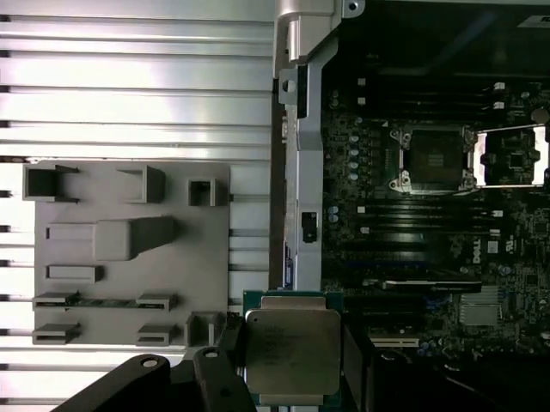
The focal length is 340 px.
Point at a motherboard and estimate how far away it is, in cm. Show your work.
Location: (436, 195)
Opposite edges: (436, 78), (436, 355)
Span in the image = 355 - 78 = 277 px
True span ≈ 30.7 cm
Depth = focal length × true span / span in the image = 340 × 30.7 / 277 = 37.7 cm
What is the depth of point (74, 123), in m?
0.382
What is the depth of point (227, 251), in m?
0.382
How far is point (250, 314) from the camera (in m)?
0.148
